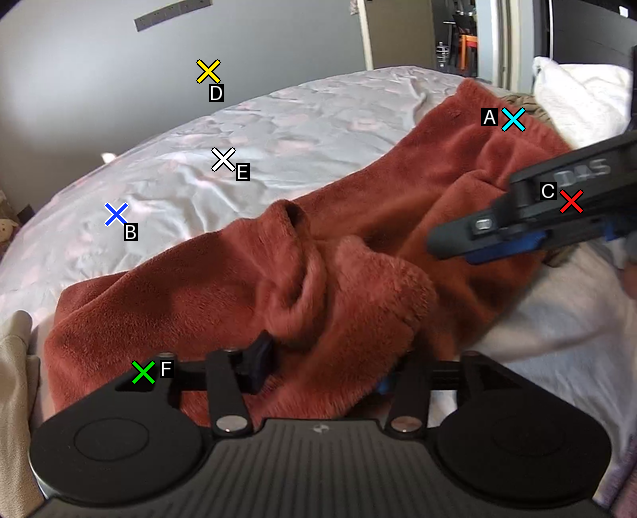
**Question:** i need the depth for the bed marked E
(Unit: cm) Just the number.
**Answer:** 51.8

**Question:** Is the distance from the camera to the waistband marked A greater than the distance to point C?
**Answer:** Yes

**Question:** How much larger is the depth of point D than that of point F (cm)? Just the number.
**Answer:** 121.7

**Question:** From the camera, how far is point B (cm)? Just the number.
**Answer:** 45.4

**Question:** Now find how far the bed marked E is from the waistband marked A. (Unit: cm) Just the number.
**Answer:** 48.0

